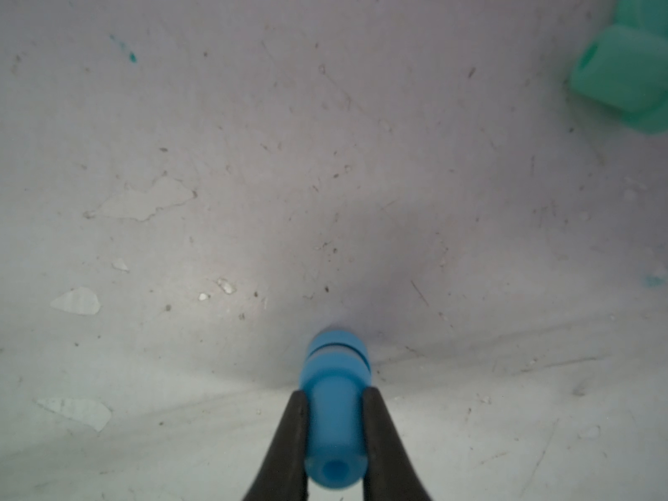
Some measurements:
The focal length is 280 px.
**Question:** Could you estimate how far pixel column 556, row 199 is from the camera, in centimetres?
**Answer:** 10.7 centimetres

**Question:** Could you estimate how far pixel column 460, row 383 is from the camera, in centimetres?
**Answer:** 12.3 centimetres

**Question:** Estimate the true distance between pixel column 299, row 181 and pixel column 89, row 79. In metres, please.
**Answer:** 0.076 metres

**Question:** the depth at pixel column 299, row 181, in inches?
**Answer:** 4.0 inches

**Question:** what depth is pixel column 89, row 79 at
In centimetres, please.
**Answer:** 9.2 centimetres

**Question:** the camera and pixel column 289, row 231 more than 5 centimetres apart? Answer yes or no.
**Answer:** Yes

